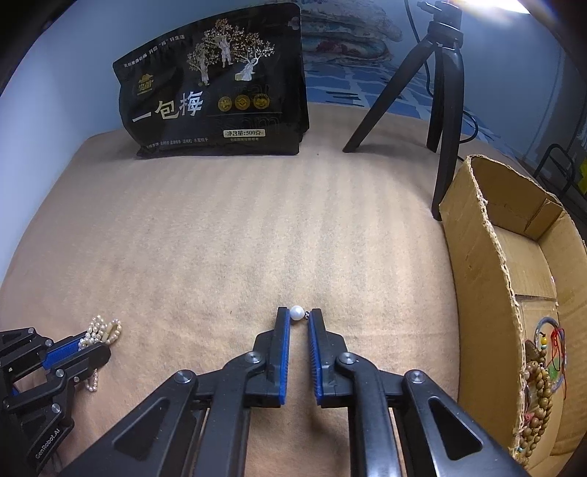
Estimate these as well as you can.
From the lens, the spot at pixel 330,128 is about 25.2 centimetres away.
Of the spot at pixel 202,89 and the spot at pixel 108,268, the camera is farther from the spot at pixel 202,89.
The spot at pixel 292,155 sits 21.7 centimetres from the camera.
The estimated depth of the spot at pixel 332,262 from the camera is 14.7 centimetres.
The distance from the camera to the spot at pixel 403,208 is 17.5 centimetres.
Looking through the camera, the spot at pixel 417,320 is about 12.1 centimetres away.
